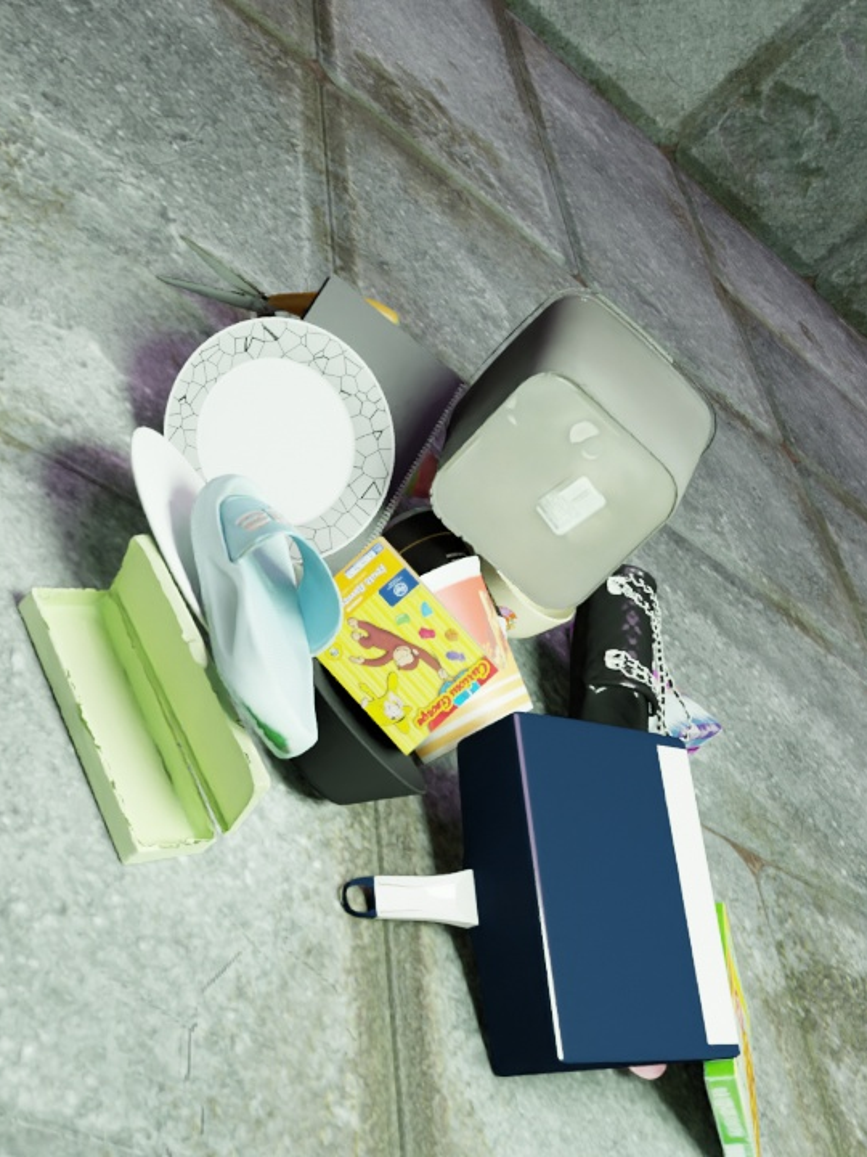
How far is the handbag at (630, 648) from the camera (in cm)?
129.5
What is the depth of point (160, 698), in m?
0.85
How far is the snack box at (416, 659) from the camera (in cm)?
104.7
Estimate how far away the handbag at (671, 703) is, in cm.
141.2
